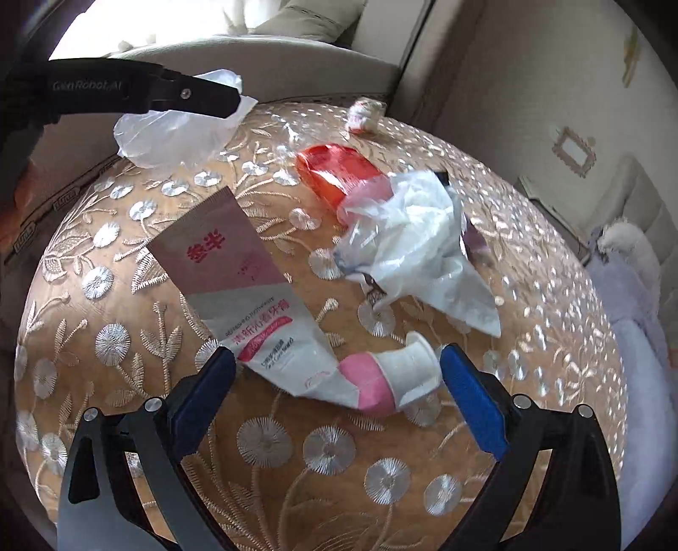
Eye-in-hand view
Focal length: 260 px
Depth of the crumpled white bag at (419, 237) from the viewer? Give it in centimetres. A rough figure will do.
12
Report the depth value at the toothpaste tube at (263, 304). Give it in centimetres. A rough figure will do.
11
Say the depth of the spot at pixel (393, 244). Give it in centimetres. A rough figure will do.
13
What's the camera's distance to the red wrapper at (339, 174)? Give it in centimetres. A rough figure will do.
16
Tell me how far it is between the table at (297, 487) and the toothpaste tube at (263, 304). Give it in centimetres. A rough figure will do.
8
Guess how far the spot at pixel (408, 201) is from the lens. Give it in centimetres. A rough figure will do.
13
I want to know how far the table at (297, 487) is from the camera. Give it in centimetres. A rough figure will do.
8
